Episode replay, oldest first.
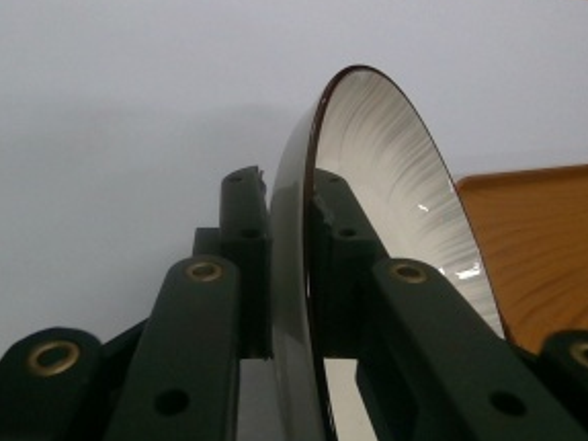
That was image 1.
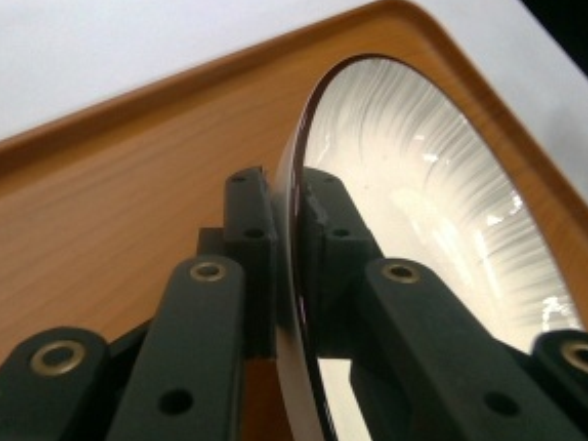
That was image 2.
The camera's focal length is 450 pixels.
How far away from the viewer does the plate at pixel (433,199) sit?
~21.0 centimeters
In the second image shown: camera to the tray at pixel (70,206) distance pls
~12.8 centimeters
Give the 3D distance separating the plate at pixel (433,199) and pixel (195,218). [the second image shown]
~11.4 centimeters
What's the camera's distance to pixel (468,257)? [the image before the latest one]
~21.0 centimeters
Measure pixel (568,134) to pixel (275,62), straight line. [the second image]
~26.4 centimeters
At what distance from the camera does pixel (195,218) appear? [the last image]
~14.9 centimeters
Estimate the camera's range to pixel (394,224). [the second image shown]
~20.0 centimeters
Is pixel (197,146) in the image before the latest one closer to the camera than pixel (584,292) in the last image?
yes
